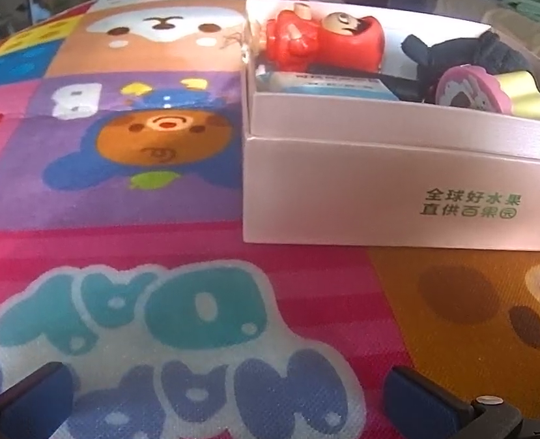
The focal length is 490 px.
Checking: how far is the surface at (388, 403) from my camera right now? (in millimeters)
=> Its depth is about 135mm.
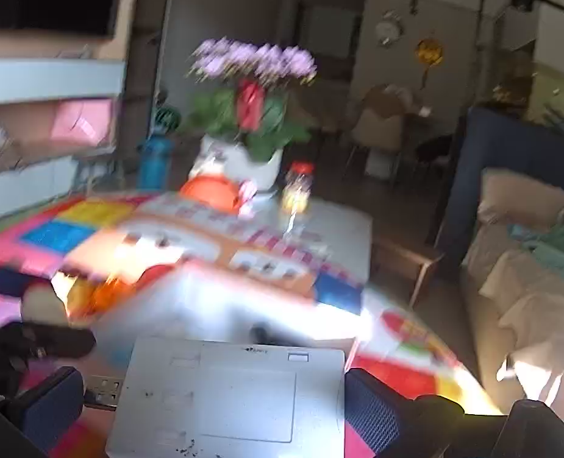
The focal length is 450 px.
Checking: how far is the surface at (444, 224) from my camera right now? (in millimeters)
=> Its depth is about 2187mm.
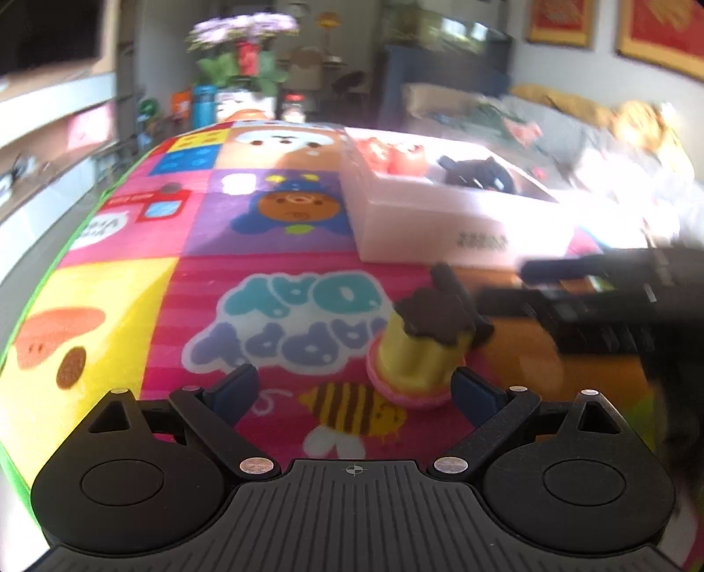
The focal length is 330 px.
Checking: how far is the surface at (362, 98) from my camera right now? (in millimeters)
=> Its depth is about 3320mm.
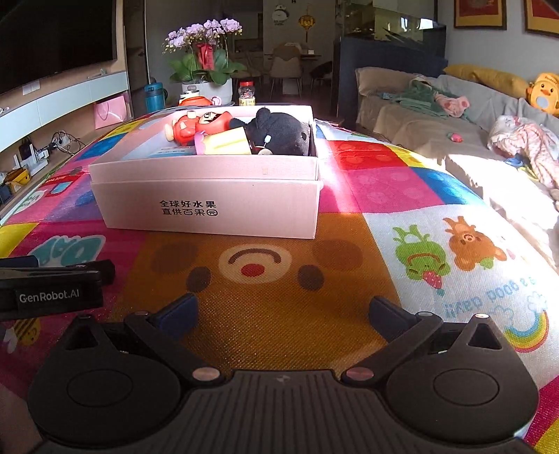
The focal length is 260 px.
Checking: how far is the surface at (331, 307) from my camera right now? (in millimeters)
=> Its depth is about 150mm.
